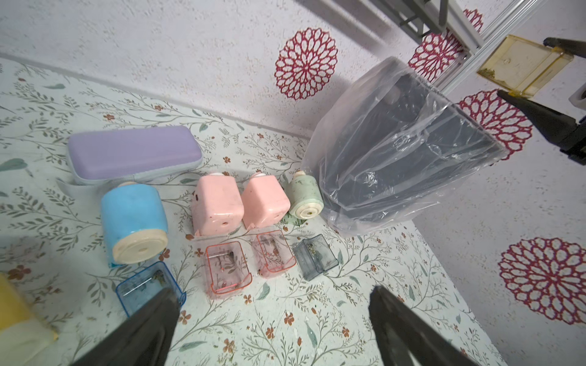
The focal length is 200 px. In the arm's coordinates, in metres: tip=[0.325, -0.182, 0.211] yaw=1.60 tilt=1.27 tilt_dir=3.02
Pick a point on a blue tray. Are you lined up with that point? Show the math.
Blue tray: at (148, 285)
Going straight down, the gripper lands at: (196, 352)
Offset right in the picture ≈ -0.069 m
Offset up in the picture ≈ 0.055 m
Picture right, in the arm's axes = (cos(yaw), sin(yaw)) = (cos(1.60), sin(1.60)) = (-0.029, 1.000)
Picture up, in the arm's axes = (-sin(yaw), cos(yaw)) = (-1.000, -0.029)
Move = offset right × picture right + offset up × picture up = -0.069 × (-0.029, 1.000) + 0.055 × (-1.000, -0.029) = (-0.053, -0.071) m
Target = tip + move = (0.325, -0.182) + (-0.053, -0.071) = (0.272, -0.253) m
Length of the move = √((-0.053)² + (-0.071)²) = 0.089 m
Lined up (within 0.02 m)? 0.089 ≥ 0.02, so no
